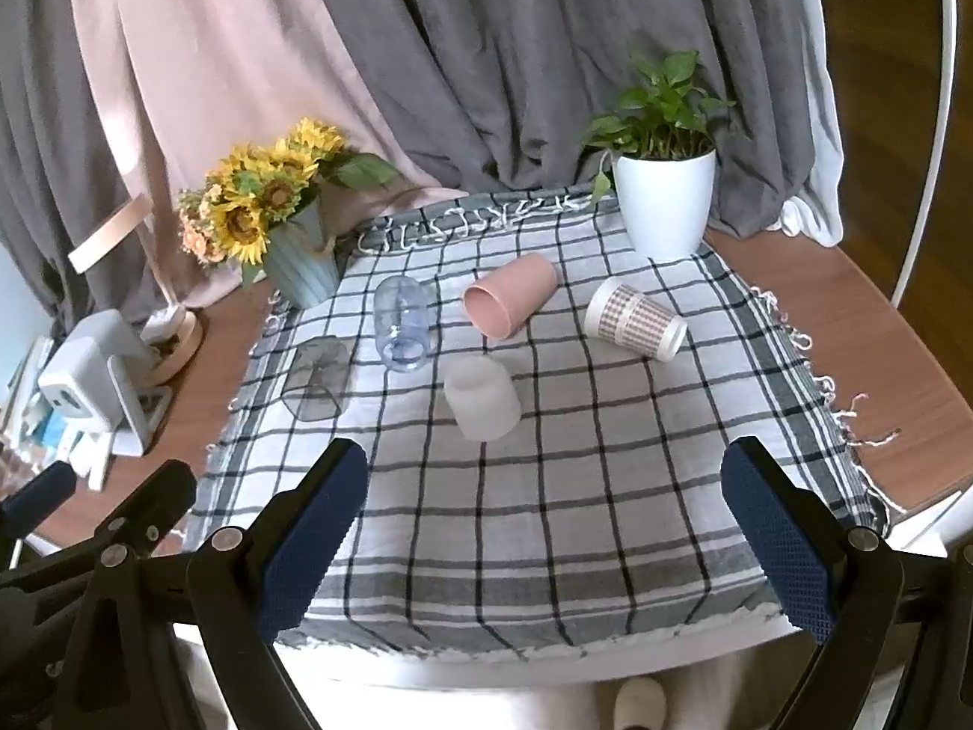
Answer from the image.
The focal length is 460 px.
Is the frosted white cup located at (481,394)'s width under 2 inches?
no
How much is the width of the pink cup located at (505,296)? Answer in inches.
2.7
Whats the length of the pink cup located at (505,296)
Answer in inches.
4.8
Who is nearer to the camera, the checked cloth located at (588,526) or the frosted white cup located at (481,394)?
checked cloth
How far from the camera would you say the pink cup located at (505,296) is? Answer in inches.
20.2
